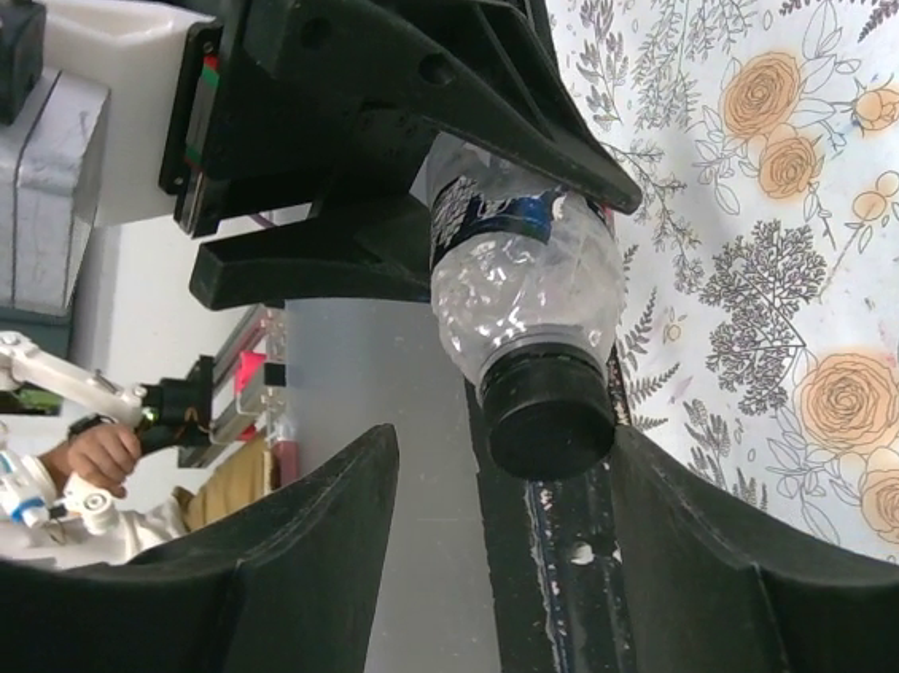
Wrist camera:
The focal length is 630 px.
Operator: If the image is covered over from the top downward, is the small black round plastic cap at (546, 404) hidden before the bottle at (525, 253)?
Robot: no
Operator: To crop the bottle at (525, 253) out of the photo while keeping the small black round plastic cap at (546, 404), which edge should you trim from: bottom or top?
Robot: top
